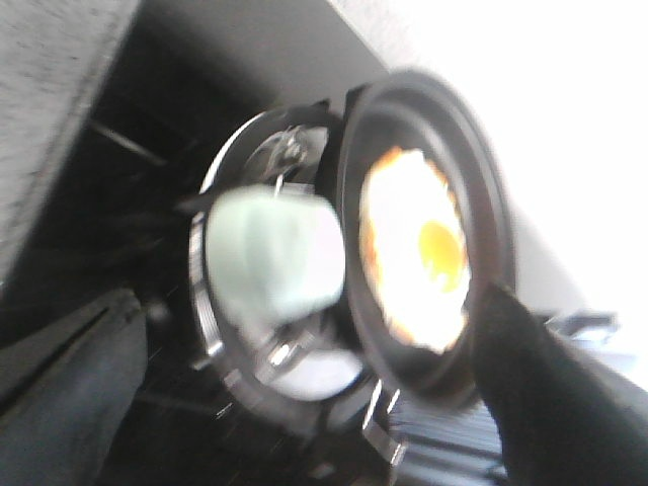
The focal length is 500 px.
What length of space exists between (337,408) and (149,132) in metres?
0.172

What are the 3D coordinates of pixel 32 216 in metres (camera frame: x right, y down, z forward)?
(-0.111, -0.002, 0.190)

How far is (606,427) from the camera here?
0.223 ft

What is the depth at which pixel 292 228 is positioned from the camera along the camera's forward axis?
15.4cm

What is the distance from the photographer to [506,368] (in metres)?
0.090

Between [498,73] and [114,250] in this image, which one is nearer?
[114,250]

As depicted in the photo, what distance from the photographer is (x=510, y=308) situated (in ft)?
0.308

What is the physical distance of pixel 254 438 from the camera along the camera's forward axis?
0.840 ft

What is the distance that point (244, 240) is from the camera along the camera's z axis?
0.158 m

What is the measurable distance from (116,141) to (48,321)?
80 mm

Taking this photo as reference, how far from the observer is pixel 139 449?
209 millimetres

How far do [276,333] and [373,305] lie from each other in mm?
59

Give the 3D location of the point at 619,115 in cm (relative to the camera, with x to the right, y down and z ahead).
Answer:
(30.6, -10.9, 52.1)

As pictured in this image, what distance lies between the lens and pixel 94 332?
83mm

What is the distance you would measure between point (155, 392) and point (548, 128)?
510 mm

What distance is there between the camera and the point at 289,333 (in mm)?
253

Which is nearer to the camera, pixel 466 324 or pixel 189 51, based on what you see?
pixel 189 51

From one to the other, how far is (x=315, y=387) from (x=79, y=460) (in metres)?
0.202

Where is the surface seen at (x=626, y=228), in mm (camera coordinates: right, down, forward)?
(435, 11, 722)

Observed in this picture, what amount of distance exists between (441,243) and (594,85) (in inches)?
12.98

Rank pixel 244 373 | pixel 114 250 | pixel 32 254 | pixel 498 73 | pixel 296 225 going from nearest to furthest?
pixel 296 225
pixel 32 254
pixel 114 250
pixel 244 373
pixel 498 73

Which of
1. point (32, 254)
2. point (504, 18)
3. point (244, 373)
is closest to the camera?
point (32, 254)

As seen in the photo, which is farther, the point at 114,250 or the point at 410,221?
the point at 410,221
